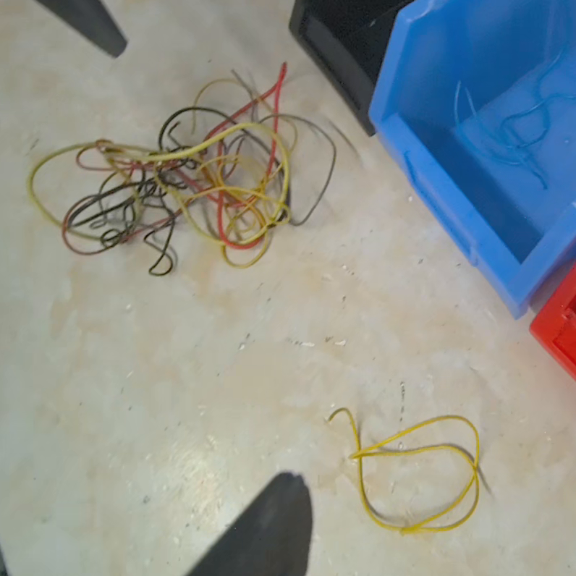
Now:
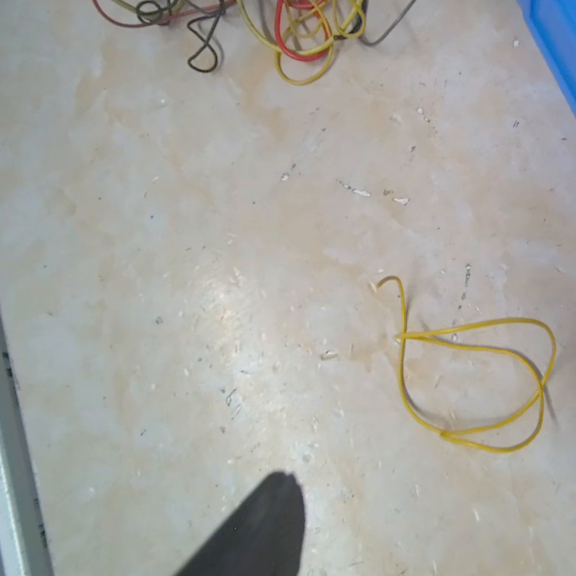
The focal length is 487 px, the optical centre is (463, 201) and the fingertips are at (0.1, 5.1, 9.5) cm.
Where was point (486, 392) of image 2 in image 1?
[433, 485]
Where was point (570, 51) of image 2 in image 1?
[442, 207]
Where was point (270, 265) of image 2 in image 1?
[239, 424]
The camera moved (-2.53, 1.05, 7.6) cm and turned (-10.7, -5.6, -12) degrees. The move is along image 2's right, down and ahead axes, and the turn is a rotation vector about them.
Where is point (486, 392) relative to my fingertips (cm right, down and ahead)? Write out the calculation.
Match in image 1: (433, 485)
Lens distortion: small, but non-square pixels can throw off triangulation
Depth ≈ 22.5 cm
Right of the camera ≈ 1.0 cm
Down from the camera ≈ 8.2 cm
From the fingertips = (right, down, depth) − fingertips = (1.0, 8.2, 22.5) − (0.1, 5.1, 9.5) = (0.9, 3.1, 13.0) cm
Between the fingers? no
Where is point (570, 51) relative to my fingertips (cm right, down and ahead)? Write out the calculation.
Match in image 1: (442, 207)
Lens distortion: small
Corrected for the turn = (442, 207) rotated by (10.7, 5.6, 12) degrees = (498, 116)
Shift in x = 498 − 570 = -72 px
Pixels from centre = 498 − 463 = 35 px
Depth = (focal length × move right − pixels from centre × move ahead) / shift = (487 × (-2.53) − 35 × 7.6) / (-72) = (-1232.11 − 266) / (-72) = -1498.11 / (-72) = 20.8 cm
Right of the camera ≈ 4.6 cm
Down from the camera ≈ -6.0 cm
From the fingertips = (right, down, depth) − fingertips = (4.6, -6.0, 20.8) − (0.1, 5.1, 9.5) = (4.5, -11.1, 11.3) cm
Between the fingers? no
